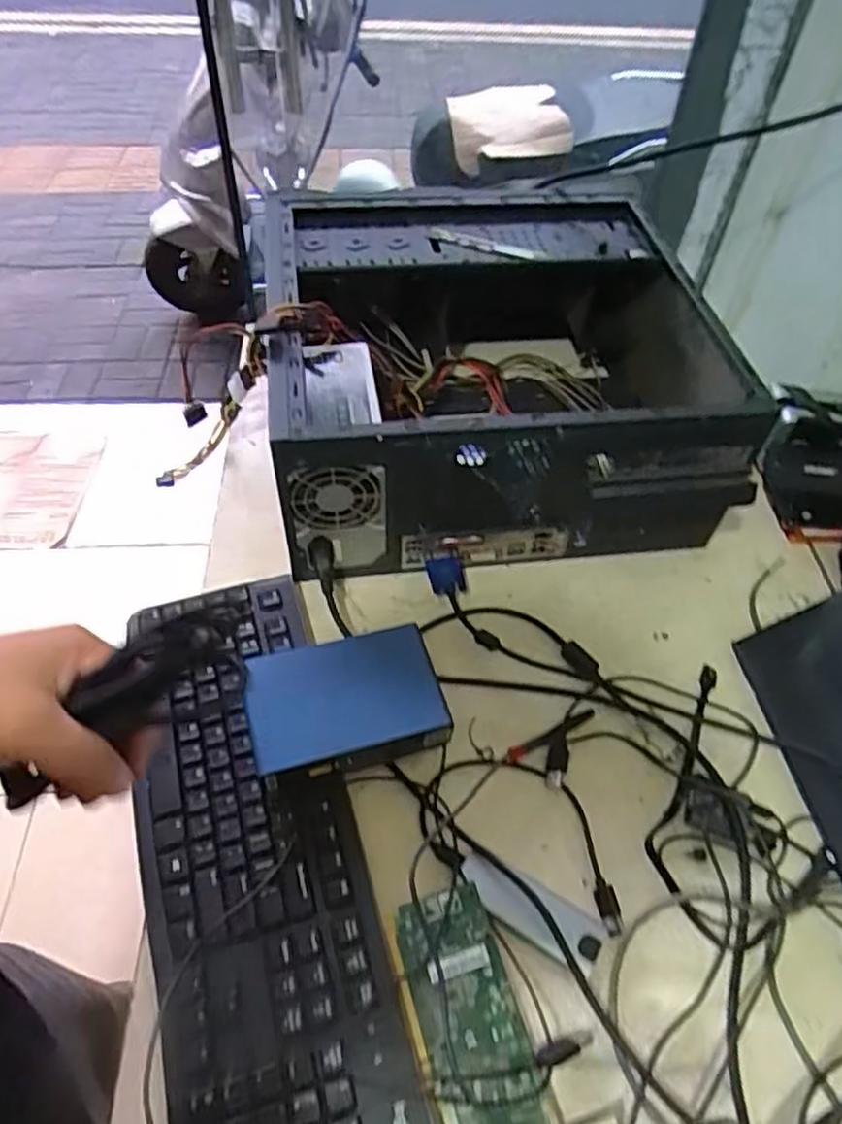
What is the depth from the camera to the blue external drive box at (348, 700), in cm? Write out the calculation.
Edges: (248, 727), (440, 686)
Physical span parallel to the image plane ≈ 15.1 cm
Span in pixels = √((440 − 248)² + (727 − 686)²) = 196 px
Focal length ≈ 710 px
Depth = focal length × physical span ÷ span in pixels = 710 × 15.1 ÷ 196 = 54.7 cm
